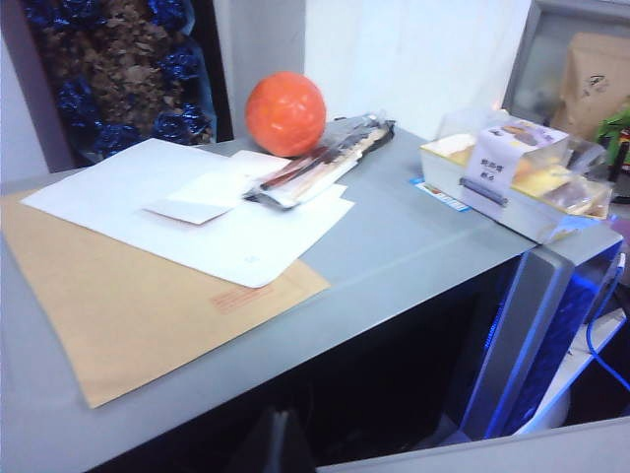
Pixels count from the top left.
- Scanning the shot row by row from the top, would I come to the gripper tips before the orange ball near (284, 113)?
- no
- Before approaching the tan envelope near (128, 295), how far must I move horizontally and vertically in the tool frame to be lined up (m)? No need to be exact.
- left: 0.10m, then down: 0.08m
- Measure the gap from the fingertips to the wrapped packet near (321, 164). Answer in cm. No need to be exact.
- around 32cm
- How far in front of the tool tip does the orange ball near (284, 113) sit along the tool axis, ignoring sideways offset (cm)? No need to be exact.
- around 32cm
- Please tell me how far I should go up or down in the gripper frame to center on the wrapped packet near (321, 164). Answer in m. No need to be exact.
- down: 0.06m
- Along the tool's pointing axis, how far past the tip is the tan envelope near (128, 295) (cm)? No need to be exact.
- around 14cm
